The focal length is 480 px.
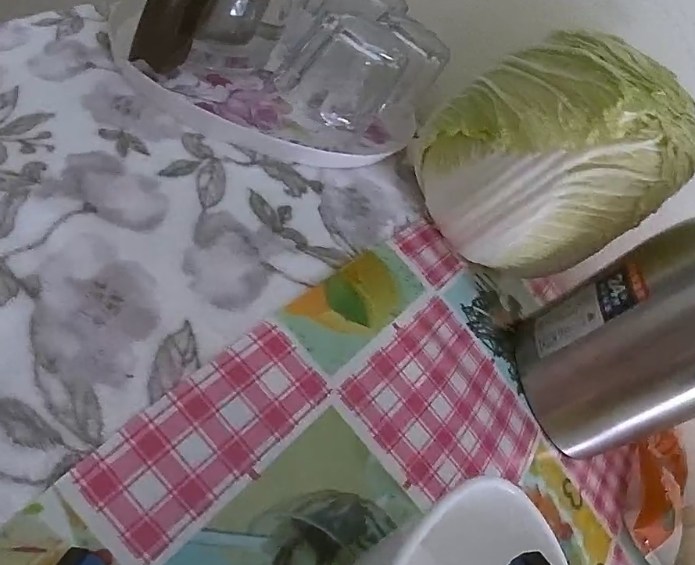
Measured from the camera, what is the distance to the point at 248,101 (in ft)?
1.131

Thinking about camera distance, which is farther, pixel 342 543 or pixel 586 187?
pixel 586 187

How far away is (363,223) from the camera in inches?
13.01

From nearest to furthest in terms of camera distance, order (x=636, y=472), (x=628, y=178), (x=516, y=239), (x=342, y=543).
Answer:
1. (x=342, y=543)
2. (x=628, y=178)
3. (x=516, y=239)
4. (x=636, y=472)

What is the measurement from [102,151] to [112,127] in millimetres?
24

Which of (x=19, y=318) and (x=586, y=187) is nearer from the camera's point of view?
(x=19, y=318)

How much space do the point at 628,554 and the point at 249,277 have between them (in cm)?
37.0

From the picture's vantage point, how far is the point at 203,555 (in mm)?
161

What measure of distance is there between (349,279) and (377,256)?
3.9 centimetres

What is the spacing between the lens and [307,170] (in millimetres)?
332

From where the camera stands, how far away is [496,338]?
346 millimetres

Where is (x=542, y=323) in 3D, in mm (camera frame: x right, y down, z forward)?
(146, 24, 341)

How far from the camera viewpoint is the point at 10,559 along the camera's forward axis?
120 mm

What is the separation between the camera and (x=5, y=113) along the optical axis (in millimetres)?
232

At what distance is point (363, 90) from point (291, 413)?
22.9 centimetres

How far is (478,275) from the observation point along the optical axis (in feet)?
1.240

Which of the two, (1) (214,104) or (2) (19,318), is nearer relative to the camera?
(2) (19,318)

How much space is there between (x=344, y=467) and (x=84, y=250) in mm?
167

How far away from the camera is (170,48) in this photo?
0.292 metres

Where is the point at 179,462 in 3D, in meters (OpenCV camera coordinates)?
(-0.069, 0.072, 0.178)

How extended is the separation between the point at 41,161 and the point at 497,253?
0.964 ft

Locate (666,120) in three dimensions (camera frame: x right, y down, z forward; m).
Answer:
(0.187, -0.109, 0.229)

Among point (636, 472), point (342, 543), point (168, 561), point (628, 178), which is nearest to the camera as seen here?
point (168, 561)
